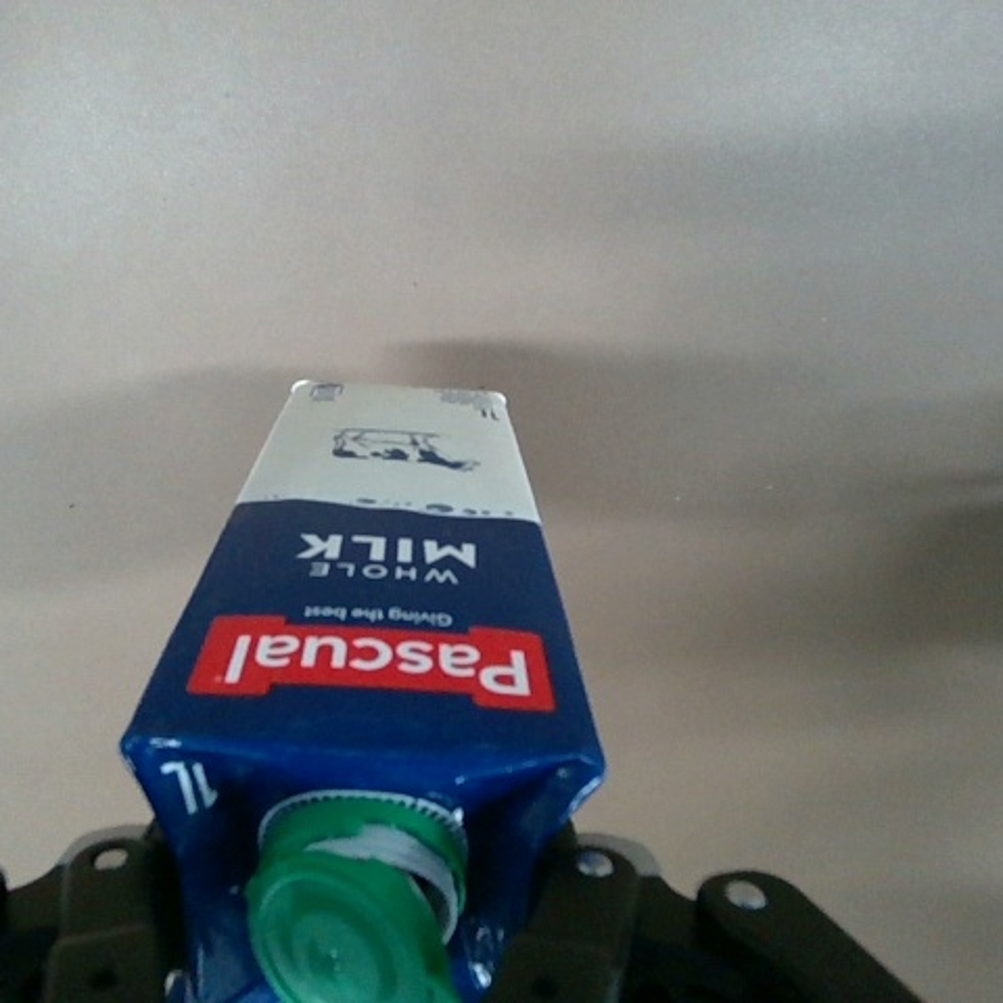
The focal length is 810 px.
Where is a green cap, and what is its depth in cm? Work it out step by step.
Position in the image: (345, 928)
Edges: (249, 898), (462, 898)
Apparent size = 462 - 249 = 213 px
True size ≈ 2.8 cm
Distance from the camera = focal length · true size / apparent size = 810 · 2.8 / 213 = 10.6 cm
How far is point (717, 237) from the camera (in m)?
0.36
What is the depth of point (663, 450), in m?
0.40
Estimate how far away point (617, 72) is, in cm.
33.4
